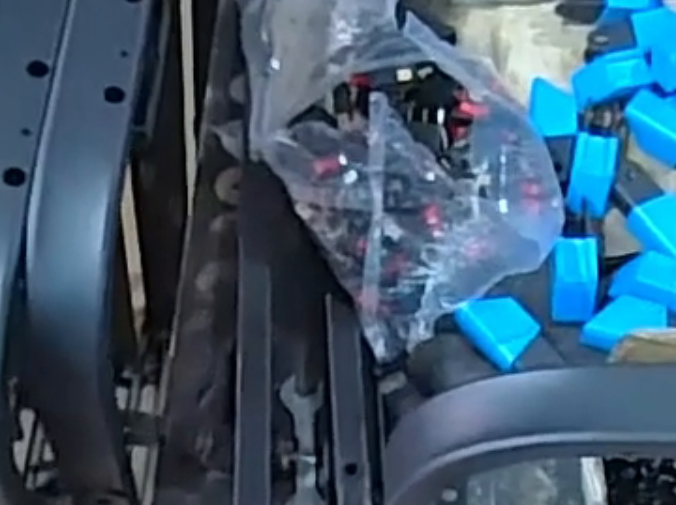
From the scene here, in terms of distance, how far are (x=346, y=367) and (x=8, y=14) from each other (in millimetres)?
301

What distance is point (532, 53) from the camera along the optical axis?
0.803 metres

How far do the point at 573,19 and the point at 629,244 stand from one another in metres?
0.192

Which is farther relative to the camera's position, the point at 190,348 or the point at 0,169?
the point at 190,348

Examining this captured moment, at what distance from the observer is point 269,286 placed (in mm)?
696

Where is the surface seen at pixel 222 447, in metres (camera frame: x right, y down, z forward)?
(-0.068, 0.116, 0.648)

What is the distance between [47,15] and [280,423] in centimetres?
30.0

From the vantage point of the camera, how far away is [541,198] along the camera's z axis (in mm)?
692

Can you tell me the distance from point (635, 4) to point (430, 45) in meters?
0.226

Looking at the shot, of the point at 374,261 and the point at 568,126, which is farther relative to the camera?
the point at 568,126

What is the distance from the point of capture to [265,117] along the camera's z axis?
720mm

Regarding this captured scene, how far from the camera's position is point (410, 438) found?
0.388 m

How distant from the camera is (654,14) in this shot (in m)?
0.785

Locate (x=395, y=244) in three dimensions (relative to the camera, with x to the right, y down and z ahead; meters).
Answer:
(0.036, -0.005, 0.664)

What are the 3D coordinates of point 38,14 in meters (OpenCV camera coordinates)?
(-0.119, -0.095, 0.459)

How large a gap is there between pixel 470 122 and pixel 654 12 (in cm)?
18.4

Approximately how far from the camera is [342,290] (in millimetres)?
688

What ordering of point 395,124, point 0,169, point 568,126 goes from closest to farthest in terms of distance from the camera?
point 0,169 → point 395,124 → point 568,126

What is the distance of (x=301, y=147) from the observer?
0.702 m

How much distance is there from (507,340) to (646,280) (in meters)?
0.100

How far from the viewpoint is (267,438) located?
2.104 ft

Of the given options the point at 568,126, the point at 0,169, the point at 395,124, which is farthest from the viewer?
the point at 568,126
